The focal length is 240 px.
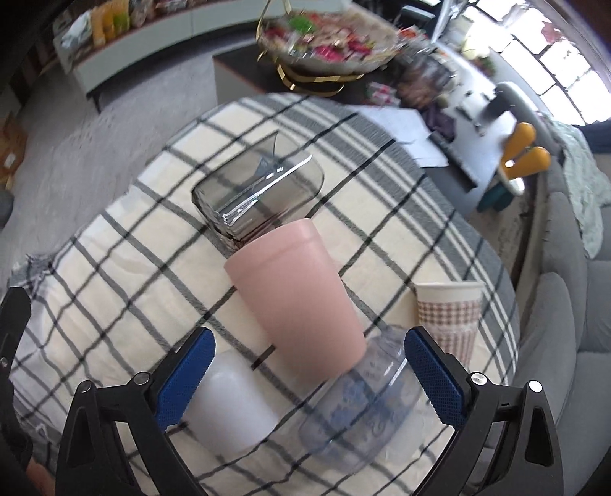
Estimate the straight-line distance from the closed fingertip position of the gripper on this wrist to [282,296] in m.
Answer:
0.029

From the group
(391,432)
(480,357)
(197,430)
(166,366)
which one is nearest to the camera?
(166,366)

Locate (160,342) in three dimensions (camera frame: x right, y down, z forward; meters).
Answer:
(-0.133, 0.072, 0.173)

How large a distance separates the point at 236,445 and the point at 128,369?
0.134 m

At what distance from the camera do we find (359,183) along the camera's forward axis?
9.64 inches

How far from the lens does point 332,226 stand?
0.748 feet

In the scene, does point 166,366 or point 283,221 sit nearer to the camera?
point 166,366

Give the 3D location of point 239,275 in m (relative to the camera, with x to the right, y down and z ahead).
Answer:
(-0.046, 0.008, 0.150)

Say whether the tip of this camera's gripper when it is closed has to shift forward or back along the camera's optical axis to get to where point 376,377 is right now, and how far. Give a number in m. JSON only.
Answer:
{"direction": "forward", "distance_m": 0.031}

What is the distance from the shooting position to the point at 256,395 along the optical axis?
142 mm

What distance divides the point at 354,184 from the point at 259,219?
0.124 m

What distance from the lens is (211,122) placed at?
0.751 ft

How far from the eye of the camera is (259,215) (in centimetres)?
17.0

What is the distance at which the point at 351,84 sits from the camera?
410 millimetres

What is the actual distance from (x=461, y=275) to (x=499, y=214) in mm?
1227

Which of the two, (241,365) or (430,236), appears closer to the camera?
(241,365)

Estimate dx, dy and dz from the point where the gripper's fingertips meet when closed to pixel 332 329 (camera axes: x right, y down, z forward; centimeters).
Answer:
(1.4, 0.6, 1.7)

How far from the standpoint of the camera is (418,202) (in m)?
0.256

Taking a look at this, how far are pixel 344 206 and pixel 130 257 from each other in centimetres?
22.4

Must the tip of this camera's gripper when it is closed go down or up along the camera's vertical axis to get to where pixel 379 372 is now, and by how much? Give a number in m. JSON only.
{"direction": "down", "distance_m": 0.048}

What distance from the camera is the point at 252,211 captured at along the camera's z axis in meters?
0.162

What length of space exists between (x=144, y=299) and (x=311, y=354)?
0.158 m

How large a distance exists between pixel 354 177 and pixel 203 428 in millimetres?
270

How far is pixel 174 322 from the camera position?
0.590ft

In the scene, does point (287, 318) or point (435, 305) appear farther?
point (435, 305)

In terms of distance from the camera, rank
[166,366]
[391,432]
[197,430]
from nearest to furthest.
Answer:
[166,366]
[197,430]
[391,432]

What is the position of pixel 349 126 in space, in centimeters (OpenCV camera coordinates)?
(5.3, -17.5, 26.3)
